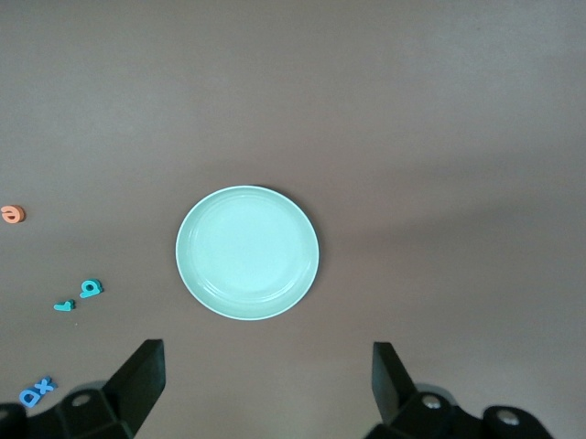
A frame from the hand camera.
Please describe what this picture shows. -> The picture shows a round plate and several small, colourful letter-like pieces on a plain surface, with dark gripper fingers visible at the lower edge.
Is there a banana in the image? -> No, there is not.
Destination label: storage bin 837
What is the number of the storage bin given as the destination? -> The destination is storage bin number 837.
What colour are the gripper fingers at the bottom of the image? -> The gripper fingers are black.
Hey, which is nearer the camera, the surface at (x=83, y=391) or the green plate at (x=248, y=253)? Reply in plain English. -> Measured from the camera, the closer of the surface at (x=83, y=391) and the green plate at (x=248, y=253) is the surface at (x=83, y=391).
